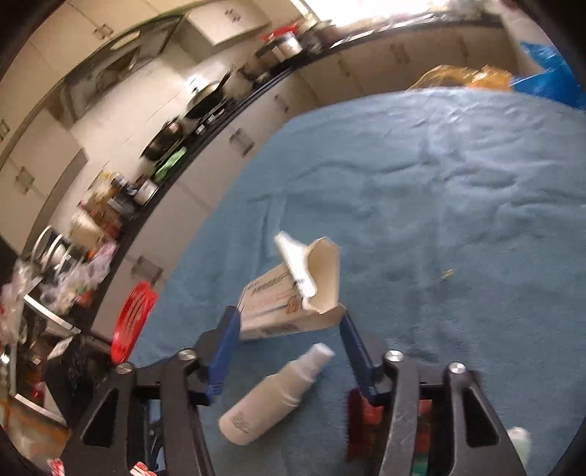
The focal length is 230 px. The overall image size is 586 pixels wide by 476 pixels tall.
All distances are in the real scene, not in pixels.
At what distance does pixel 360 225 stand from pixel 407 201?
49mm

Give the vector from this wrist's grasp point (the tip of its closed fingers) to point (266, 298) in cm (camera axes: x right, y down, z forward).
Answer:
(-1.8, -0.4, 3.2)

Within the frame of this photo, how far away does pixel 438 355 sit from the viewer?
0.339 feet

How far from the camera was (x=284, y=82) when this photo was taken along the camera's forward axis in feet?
3.747

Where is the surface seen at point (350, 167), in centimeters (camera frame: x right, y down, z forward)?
(7.3, -10.1, 24.8)

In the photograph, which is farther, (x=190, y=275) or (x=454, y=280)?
(x=190, y=275)

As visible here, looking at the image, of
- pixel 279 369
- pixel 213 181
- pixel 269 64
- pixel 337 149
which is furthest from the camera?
pixel 269 64

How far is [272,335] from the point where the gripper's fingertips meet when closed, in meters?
0.034

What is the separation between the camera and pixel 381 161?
22.5cm

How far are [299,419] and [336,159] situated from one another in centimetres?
28.7

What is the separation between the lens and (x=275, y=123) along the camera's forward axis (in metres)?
1.168

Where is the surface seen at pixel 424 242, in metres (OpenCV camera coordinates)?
(0.102, -0.008, 0.148)

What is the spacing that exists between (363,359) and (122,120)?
1657 mm

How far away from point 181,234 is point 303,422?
3.134 feet

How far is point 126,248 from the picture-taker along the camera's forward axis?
0.749 metres

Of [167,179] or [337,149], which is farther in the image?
[167,179]

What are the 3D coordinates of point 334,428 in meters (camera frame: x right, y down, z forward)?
(0.030, 0.114, 0.111)

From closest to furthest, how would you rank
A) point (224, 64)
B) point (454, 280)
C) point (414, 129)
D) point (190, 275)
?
point (454, 280) < point (414, 129) < point (190, 275) < point (224, 64)

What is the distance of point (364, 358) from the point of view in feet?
0.245

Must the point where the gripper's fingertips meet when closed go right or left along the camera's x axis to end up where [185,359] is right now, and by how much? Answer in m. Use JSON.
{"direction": "left", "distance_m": 0.039}

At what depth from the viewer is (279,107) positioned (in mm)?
1164

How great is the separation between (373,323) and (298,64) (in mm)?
1659

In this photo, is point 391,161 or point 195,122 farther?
point 195,122

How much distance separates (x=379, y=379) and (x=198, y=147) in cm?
108.4

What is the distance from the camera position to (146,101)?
3.366 feet

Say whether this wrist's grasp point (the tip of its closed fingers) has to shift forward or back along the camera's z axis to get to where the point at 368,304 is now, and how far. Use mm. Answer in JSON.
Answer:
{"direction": "forward", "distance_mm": 21}

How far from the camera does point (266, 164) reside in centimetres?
38.9
